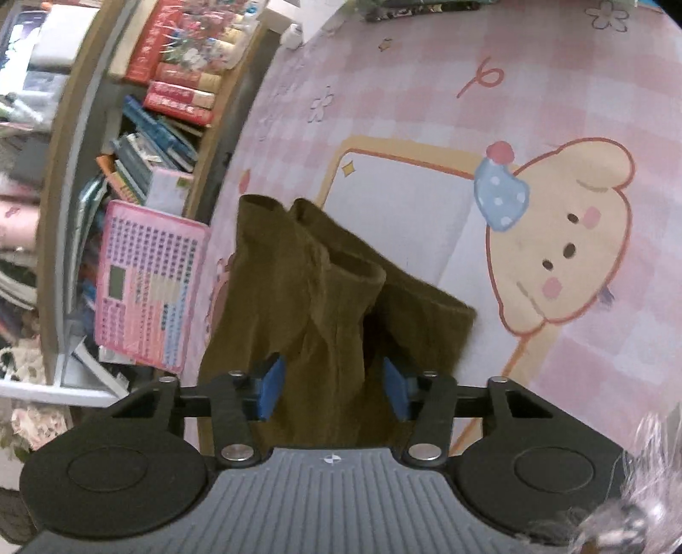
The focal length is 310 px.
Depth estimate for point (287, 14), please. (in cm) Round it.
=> 32
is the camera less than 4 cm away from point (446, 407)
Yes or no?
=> no
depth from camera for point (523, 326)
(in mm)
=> 125
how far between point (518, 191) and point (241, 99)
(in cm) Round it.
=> 54
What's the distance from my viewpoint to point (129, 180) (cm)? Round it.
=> 49
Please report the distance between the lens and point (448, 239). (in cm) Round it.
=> 16
